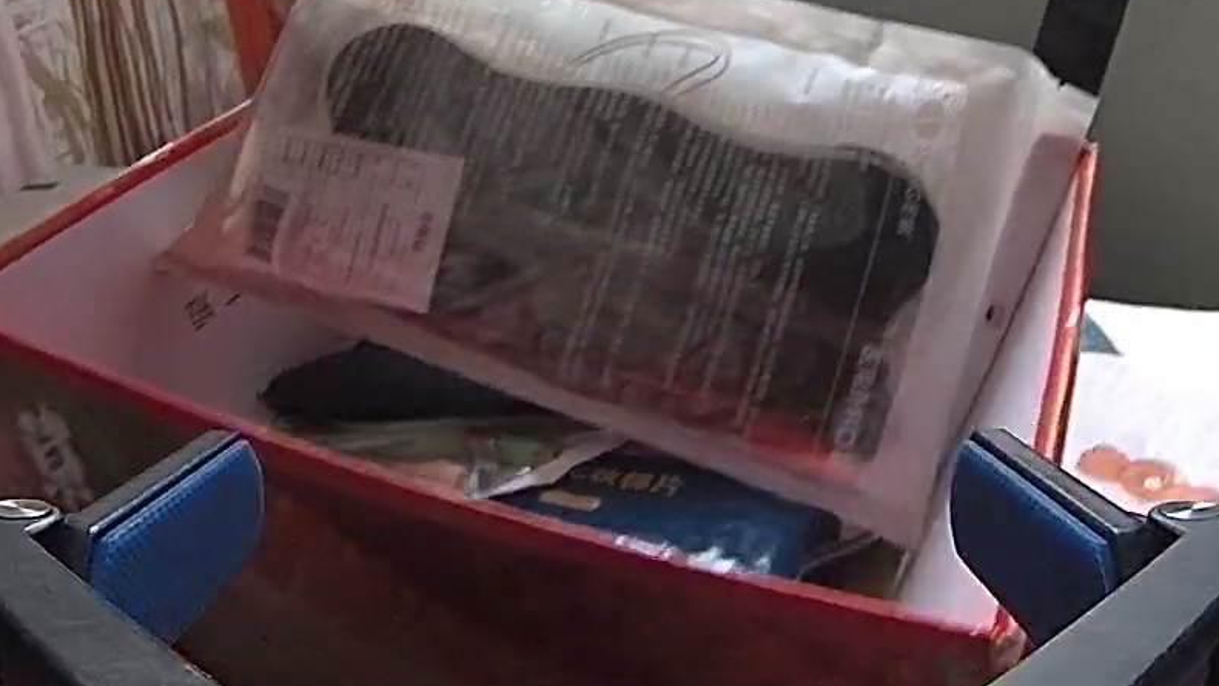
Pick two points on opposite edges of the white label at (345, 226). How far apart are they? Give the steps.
Actual size ≈ 5.0 cm
Opposite edges: (331, 295), (363, 141)
Size in the image = √((363 - 331)² + (295 - 141)²) = 157 px
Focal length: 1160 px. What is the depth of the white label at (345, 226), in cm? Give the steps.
Distance from the camera = focal length × actual size / size in the image = 1160 × 5.0 / 157 = 36.9 cm
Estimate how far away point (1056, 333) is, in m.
0.265
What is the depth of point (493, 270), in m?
0.349
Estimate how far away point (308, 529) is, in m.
0.236
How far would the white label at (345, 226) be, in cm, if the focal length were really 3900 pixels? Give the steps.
Distance from the camera = focal length × actual size / size in the image = 3900 × 5.0 / 157 = 124.2 cm
